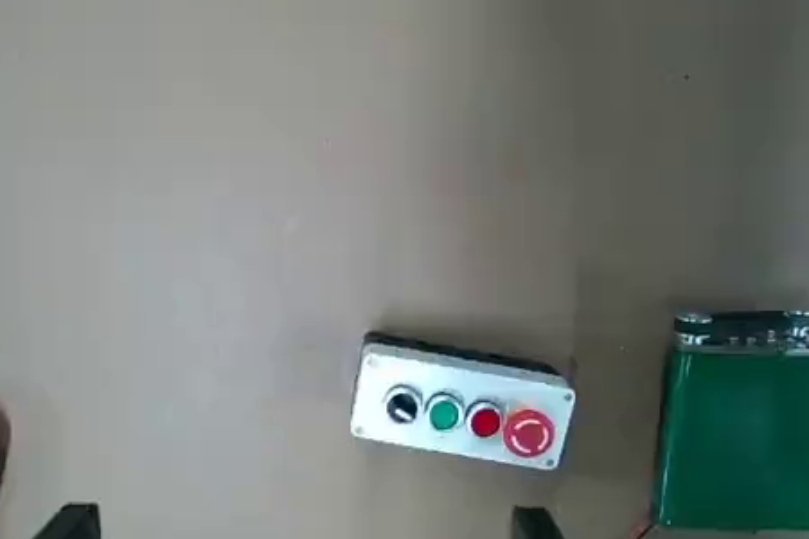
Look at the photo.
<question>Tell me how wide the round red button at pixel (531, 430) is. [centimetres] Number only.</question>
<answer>3.9</answer>
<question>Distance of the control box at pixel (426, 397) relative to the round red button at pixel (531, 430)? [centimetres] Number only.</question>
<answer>8.3</answer>
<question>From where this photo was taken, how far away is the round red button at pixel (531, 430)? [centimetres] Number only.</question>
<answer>53.5</answer>
